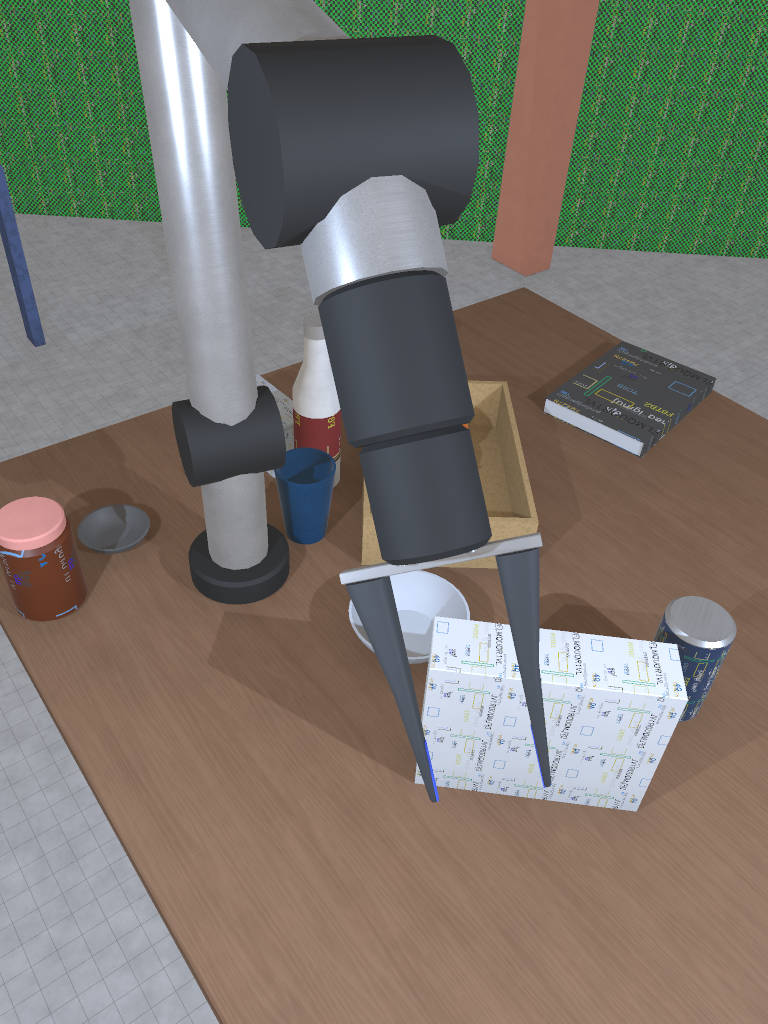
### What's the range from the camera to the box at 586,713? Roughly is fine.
Around 69 cm.

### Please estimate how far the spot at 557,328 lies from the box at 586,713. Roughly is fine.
Around 93 cm.

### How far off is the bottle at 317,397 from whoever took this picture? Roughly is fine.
Around 101 cm.

